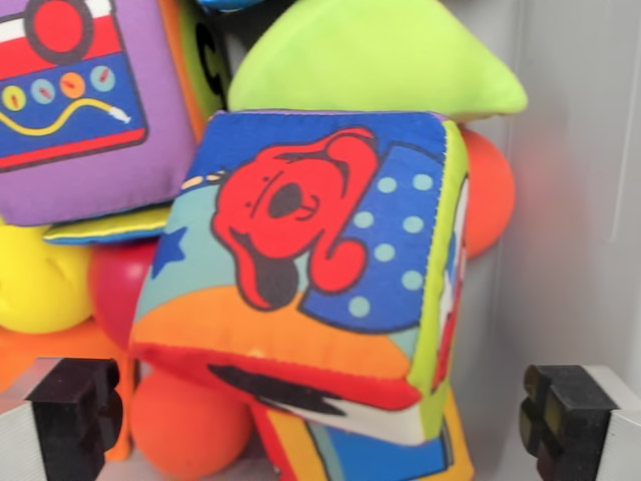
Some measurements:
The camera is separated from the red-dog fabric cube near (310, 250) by 5.1in.
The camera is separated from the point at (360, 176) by 5.4in.
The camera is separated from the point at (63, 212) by 7.2in.
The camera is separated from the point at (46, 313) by 8.8in.
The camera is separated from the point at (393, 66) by 6.4in.
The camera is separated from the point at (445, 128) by 5.6in.
